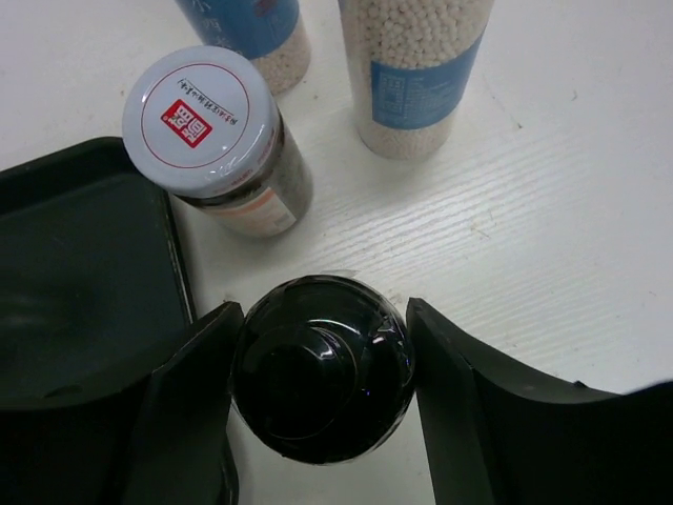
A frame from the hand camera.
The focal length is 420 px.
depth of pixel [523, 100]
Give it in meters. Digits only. 0.246
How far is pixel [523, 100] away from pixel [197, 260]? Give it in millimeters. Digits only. 218
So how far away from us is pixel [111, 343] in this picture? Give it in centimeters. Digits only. 24.6
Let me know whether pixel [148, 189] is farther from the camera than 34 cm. No
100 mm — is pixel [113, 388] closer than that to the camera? Yes
